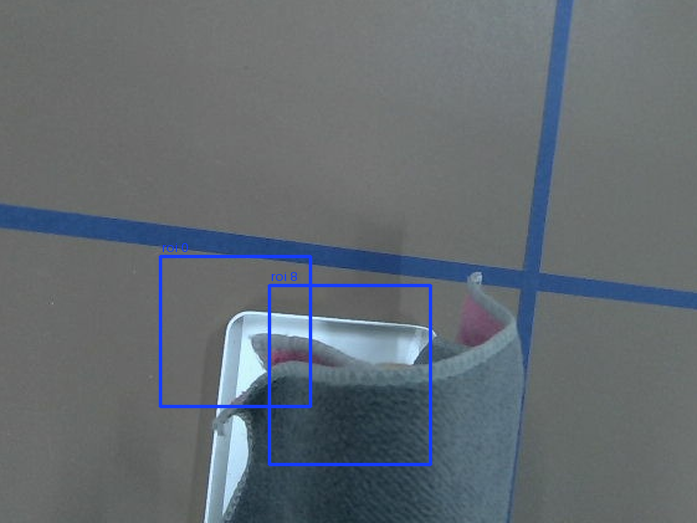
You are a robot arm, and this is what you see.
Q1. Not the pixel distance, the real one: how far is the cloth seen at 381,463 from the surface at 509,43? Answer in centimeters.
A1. About 24.2 cm

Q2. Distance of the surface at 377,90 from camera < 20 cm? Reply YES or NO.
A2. NO

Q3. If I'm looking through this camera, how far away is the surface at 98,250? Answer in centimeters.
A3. About 25.5 cm

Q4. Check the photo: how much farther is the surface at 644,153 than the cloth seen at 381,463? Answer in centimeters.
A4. About 18.0 cm

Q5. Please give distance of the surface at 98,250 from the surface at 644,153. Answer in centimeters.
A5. About 29.7 cm

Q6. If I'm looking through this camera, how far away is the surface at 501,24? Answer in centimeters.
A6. About 30.6 cm

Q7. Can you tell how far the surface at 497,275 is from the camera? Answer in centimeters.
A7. About 31.0 cm

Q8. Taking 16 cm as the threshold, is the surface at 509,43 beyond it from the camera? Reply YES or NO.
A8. YES

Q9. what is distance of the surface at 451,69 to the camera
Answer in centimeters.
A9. About 29.9 cm

